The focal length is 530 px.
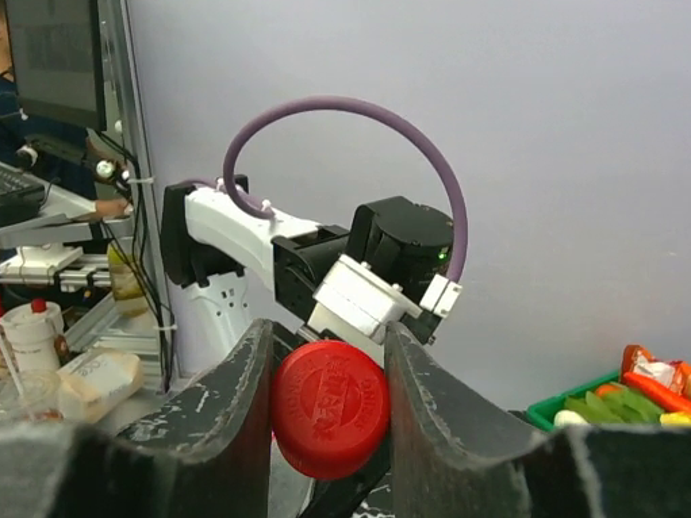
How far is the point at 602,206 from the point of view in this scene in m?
0.803

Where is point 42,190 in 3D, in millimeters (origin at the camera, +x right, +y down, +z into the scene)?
(-429, -98, 742)

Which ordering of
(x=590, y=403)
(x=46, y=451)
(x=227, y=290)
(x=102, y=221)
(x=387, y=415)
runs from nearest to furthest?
(x=46, y=451)
(x=387, y=415)
(x=227, y=290)
(x=590, y=403)
(x=102, y=221)

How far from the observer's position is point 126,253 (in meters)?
0.875

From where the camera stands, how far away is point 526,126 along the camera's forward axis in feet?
2.537

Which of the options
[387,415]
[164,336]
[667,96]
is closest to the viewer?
[387,415]

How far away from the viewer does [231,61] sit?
781mm

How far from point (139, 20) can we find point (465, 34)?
47.1cm

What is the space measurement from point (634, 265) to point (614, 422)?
246mm

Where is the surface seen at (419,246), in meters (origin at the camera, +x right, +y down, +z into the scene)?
(0.044, -0.007, 0.317)

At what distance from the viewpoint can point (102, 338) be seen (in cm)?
110.9

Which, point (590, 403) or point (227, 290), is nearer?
point (227, 290)

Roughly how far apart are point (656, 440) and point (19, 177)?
2.989 ft

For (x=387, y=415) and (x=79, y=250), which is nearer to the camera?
(x=387, y=415)

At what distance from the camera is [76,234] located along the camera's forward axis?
85.3cm

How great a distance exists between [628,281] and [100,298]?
3.993ft

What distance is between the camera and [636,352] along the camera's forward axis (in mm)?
824

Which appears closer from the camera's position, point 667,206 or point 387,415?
point 387,415

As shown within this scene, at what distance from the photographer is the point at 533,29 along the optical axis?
727 millimetres

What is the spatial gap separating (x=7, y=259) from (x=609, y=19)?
58.70 inches

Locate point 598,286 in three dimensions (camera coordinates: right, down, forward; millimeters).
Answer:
(406, 44, 849)

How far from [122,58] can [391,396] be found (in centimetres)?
81.9

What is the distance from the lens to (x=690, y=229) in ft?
2.629
